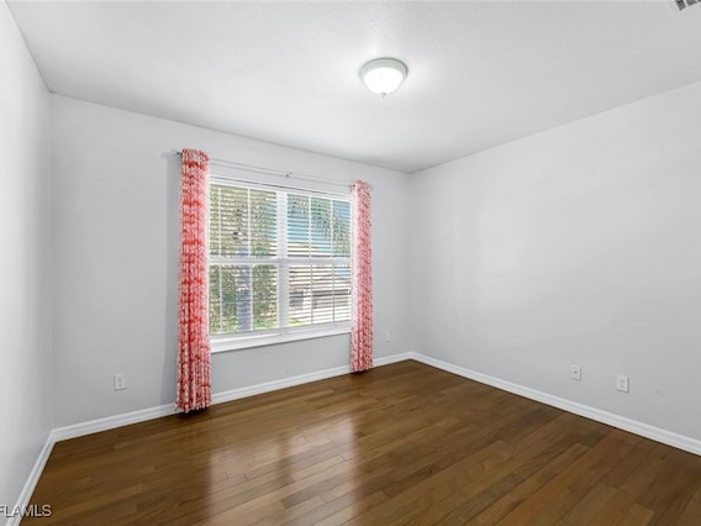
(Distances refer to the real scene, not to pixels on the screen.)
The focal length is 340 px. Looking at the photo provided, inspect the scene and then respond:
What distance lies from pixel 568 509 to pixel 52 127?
4181mm

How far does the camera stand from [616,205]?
8.72ft

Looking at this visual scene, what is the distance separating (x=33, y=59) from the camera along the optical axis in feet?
7.11

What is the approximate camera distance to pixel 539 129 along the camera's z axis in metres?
3.11

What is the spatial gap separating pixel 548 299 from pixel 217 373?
126 inches

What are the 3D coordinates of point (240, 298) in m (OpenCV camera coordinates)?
(-1.11, 0.35, 3.44)

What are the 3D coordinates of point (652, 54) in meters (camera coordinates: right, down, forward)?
(1.84, -1.27, 2.00)

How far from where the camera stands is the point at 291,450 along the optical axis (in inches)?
93.7

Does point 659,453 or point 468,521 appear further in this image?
point 659,453

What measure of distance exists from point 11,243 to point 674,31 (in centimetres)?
371

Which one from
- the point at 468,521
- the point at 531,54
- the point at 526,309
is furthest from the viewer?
the point at 526,309

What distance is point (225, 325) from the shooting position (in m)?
3.34

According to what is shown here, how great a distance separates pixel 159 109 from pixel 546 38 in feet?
9.26

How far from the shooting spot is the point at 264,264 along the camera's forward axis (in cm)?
356

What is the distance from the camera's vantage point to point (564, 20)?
5.71 ft

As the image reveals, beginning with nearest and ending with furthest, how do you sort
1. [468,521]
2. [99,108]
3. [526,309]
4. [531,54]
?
[468,521] → [531,54] → [99,108] → [526,309]

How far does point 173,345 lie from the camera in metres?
3.00

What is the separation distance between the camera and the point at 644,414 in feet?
8.19

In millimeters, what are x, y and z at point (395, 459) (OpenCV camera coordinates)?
(303, 1313, 2243)

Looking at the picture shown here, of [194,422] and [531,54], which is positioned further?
[194,422]

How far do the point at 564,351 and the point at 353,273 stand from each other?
2.28 m

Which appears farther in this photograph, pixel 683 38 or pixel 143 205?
pixel 143 205

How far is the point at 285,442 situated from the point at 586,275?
9.24 ft
